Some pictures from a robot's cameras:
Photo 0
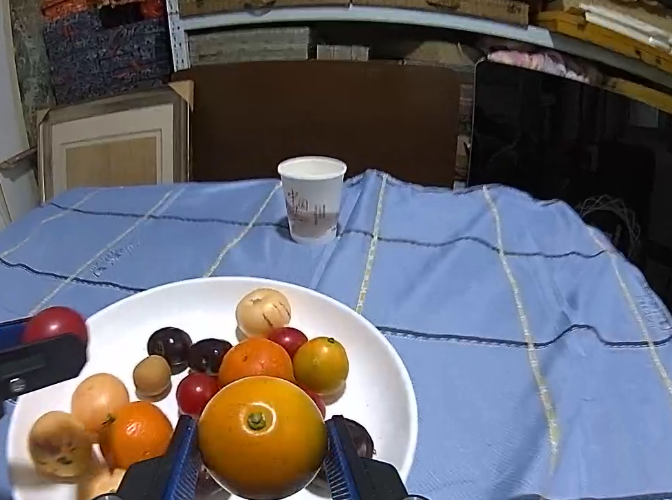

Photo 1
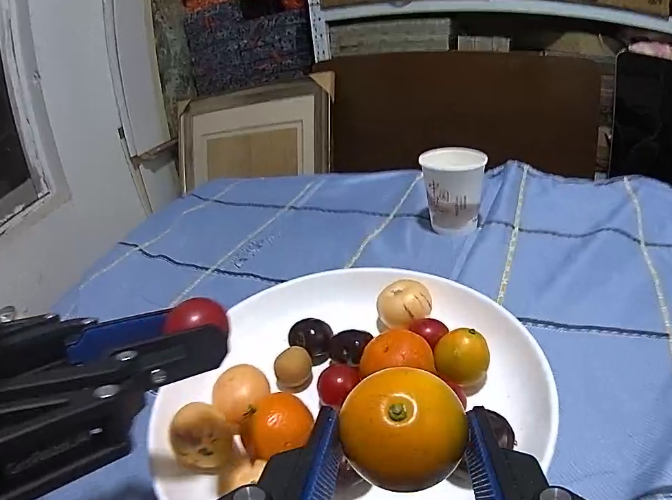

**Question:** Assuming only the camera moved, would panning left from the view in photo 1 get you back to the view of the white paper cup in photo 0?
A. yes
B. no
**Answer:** B

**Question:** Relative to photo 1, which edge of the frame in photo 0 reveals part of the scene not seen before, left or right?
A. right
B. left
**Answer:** A

